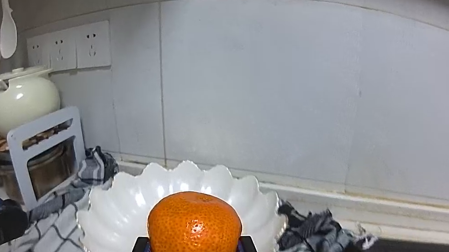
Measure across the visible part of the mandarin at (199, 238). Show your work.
True size ~ 3.8 cm
Edge pixels: (147, 225), (237, 248)
Size in pixels = sqrt((237 - 147)**2 + (248 - 225)**2) = 93 px
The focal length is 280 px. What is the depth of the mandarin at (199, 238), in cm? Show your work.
Depth = focal length * true size / size in pixels = 280 * 3.8 / 93 = 11.4 cm
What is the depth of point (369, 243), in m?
0.363
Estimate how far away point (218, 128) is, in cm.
47.9
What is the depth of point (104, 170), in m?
0.538
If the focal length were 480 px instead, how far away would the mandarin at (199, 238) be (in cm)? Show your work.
Depth = focal length * true size / size in pixels = 480 * 3.8 / 93 = 19.6 cm
